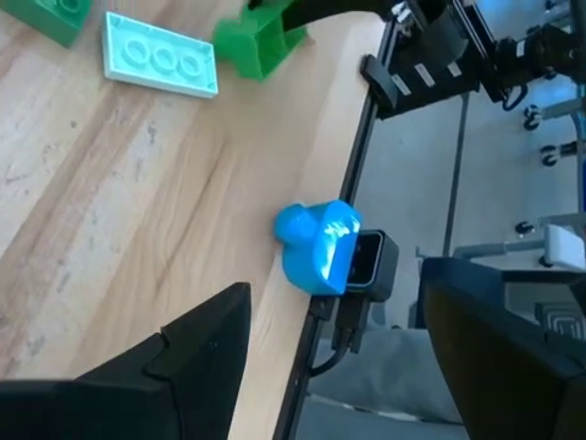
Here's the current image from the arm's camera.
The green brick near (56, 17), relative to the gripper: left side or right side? Pretty sure it's left.
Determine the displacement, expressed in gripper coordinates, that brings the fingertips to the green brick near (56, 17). You'd move 12.2 cm to the left, 8.3 cm up and 10.4 cm forward.
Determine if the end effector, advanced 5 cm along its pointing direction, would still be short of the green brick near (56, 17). Yes
